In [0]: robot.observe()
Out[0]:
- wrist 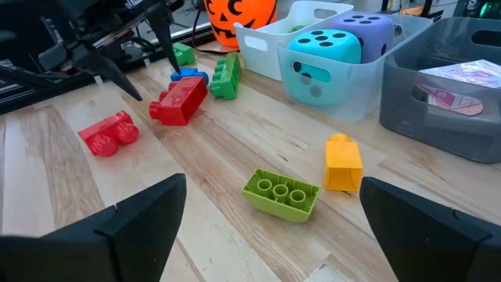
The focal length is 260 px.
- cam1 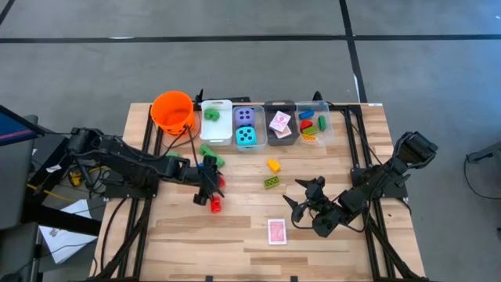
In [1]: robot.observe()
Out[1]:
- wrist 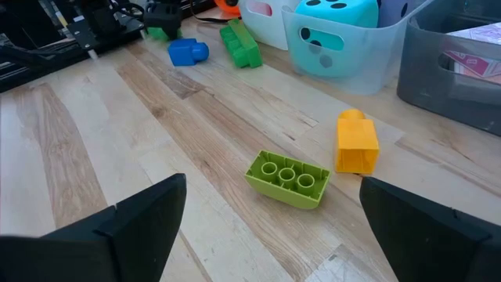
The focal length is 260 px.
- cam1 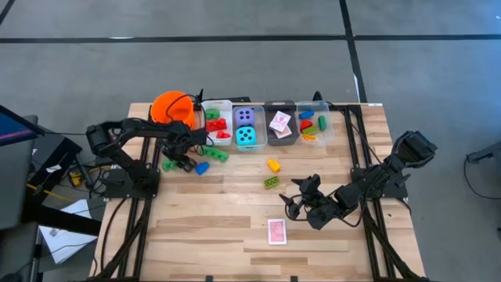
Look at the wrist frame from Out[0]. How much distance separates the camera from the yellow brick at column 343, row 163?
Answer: 23.2 cm.
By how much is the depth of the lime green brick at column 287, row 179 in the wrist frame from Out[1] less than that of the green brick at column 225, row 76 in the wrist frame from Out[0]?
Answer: 20.7 cm.
